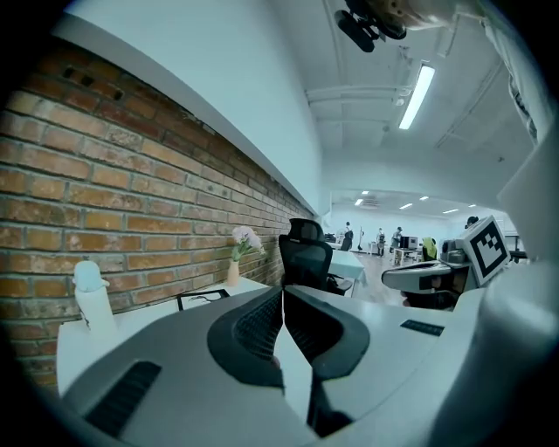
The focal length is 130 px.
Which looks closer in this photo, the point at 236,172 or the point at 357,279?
the point at 236,172

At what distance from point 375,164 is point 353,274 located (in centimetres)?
255.5

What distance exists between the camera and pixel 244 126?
1.520ft

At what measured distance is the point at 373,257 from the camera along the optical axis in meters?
4.345

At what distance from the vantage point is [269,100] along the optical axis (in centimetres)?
59.3

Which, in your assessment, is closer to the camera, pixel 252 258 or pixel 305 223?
pixel 252 258

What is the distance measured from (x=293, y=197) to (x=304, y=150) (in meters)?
0.544

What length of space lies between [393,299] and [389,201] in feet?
11.771

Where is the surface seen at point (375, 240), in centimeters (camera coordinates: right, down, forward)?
(329.0, 62.7, 400.4)

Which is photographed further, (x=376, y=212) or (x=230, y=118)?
(x=376, y=212)

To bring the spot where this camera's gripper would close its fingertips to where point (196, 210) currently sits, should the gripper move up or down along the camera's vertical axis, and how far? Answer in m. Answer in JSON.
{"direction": "up", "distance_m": 0.099}

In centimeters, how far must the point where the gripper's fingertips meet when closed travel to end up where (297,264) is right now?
93.7

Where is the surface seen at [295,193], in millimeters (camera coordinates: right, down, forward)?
(148, -289, 1274)

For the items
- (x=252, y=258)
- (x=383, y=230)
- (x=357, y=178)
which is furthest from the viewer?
(x=383, y=230)

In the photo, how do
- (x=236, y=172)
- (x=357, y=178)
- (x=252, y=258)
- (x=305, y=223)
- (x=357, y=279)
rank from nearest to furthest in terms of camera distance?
(x=236, y=172)
(x=252, y=258)
(x=305, y=223)
(x=357, y=279)
(x=357, y=178)

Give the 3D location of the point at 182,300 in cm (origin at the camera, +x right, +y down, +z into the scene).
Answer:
(-34.6, 27.8, 36.3)

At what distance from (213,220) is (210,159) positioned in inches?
10.43

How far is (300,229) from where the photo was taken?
0.971m

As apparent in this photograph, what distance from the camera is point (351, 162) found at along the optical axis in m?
2.596

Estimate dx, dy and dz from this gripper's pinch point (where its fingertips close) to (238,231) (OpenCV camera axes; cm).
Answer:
(-19.4, -1.3, 44.8)

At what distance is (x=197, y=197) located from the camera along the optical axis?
0.462 m

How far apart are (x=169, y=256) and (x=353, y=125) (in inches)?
123.83

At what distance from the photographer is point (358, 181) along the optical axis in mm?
2518

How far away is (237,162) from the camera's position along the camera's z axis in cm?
64.1

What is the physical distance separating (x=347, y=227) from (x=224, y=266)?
4467 millimetres

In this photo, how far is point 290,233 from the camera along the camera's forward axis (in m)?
1.023

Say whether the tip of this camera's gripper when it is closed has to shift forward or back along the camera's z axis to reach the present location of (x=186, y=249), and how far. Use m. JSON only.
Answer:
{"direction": "forward", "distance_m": 0.319}
